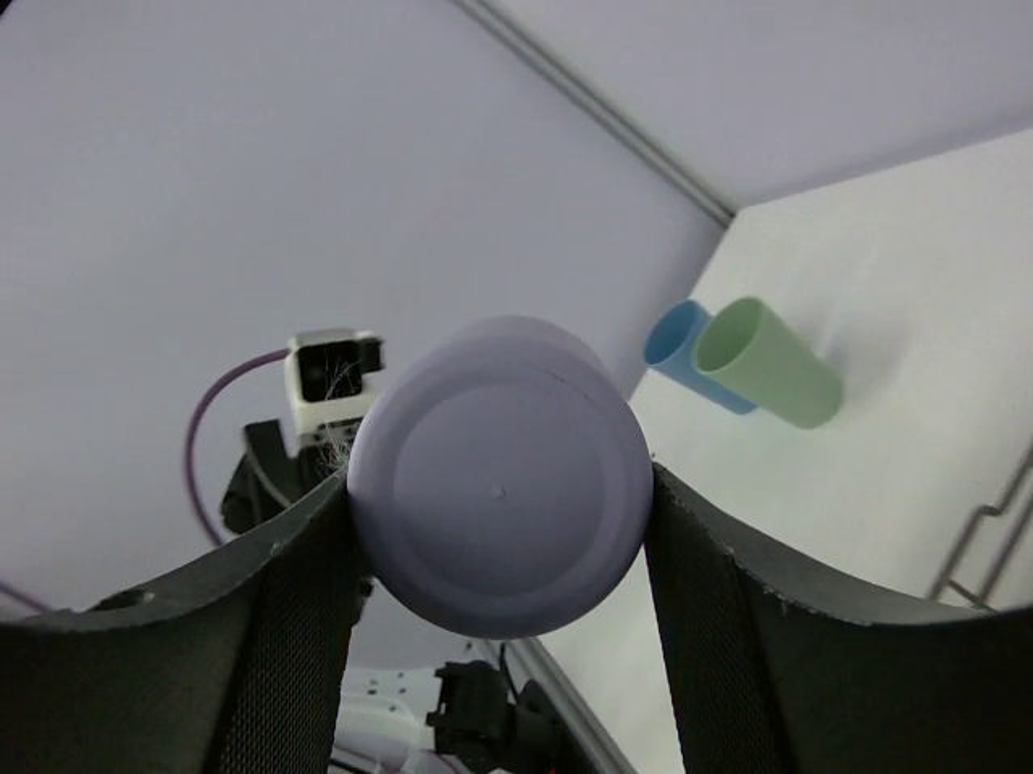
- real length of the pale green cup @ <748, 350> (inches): 5.8
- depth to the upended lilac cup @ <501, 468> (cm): 12.2
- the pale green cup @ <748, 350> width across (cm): 7.4
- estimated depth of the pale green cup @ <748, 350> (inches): 21.6
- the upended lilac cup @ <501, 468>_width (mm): 60
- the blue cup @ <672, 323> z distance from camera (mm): 723
